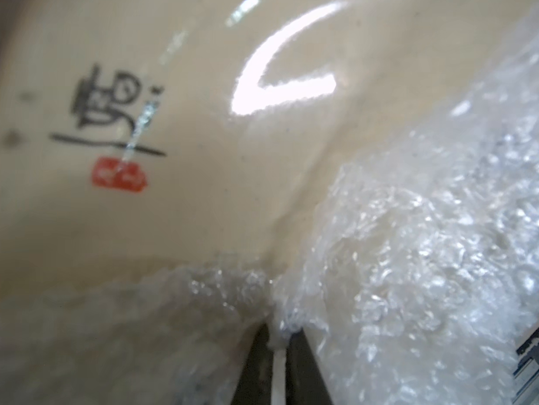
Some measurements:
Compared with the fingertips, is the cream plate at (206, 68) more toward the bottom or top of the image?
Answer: top
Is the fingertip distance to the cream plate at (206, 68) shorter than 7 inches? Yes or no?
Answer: yes
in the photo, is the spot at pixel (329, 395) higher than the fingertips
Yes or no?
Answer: no
